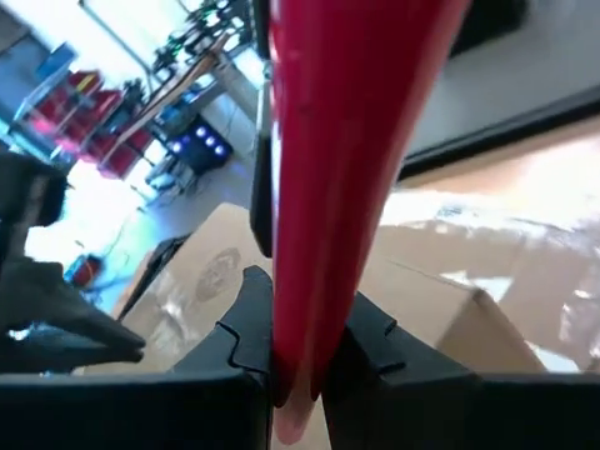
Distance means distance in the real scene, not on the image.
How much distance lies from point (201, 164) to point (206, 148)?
0.177 metres

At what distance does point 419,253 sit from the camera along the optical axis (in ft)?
1.270

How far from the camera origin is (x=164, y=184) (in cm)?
360.6

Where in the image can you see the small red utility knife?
(345, 163)

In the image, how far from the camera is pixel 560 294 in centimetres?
28.7

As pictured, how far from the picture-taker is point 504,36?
6.959 feet

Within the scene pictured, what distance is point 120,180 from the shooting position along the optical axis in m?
3.618

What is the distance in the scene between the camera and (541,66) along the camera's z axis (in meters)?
1.801

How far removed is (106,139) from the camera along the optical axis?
134.65 inches

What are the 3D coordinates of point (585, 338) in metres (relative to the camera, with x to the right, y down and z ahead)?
(0.171, 0.068, 0.261)

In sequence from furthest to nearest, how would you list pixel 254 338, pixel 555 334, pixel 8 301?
pixel 555 334, pixel 8 301, pixel 254 338

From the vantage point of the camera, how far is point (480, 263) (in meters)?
0.340

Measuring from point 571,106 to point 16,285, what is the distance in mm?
440

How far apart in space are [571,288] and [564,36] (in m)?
1.992

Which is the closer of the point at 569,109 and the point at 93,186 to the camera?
the point at 569,109

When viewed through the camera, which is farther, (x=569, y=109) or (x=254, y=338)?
(x=569, y=109)

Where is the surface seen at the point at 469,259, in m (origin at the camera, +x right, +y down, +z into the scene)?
(0.138, 0.028, 0.349)

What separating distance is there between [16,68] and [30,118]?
45.0 cm
